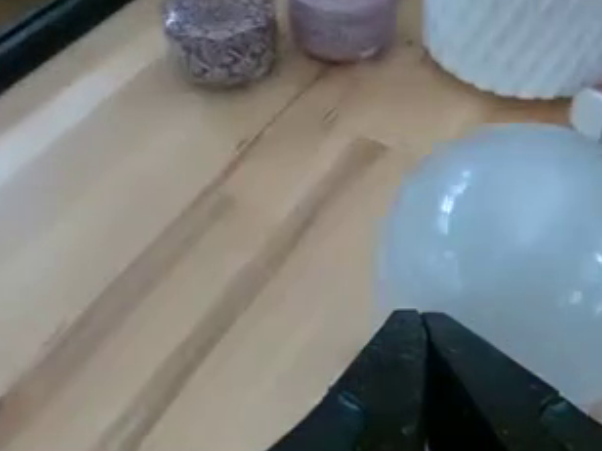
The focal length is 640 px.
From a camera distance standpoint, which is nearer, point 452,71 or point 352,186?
point 352,186

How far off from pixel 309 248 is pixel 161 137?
0.347 ft

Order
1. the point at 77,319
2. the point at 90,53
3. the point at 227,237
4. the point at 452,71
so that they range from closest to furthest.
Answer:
the point at 77,319
the point at 227,237
the point at 452,71
the point at 90,53

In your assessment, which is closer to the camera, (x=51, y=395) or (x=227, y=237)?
(x=51, y=395)

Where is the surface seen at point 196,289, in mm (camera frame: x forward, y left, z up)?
(273, 44, -28)

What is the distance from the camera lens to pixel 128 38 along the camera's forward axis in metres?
0.387

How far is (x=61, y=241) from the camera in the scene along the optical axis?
29.4cm

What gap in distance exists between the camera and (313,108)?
1.121 ft

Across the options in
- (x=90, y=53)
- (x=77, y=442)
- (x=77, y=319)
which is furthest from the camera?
(x=90, y=53)

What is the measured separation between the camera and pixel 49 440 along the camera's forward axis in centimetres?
23.6

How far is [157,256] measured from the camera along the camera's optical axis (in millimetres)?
286

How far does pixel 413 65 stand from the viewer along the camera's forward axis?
362mm

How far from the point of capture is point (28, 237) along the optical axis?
29.5 centimetres

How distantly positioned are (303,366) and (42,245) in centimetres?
13.4

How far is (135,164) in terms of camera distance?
0.321 metres

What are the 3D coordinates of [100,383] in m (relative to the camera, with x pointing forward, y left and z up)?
(0.249, 0.077, -0.061)

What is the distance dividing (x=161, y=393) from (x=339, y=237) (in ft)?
0.332

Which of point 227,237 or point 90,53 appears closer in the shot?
point 227,237

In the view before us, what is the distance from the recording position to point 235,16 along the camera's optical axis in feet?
1.088

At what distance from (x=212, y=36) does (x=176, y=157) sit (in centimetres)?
6.4

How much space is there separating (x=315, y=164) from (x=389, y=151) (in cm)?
3.9

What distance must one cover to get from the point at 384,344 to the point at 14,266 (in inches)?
9.42

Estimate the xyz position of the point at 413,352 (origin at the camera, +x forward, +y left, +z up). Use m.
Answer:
(0.086, -0.016, -0.017)
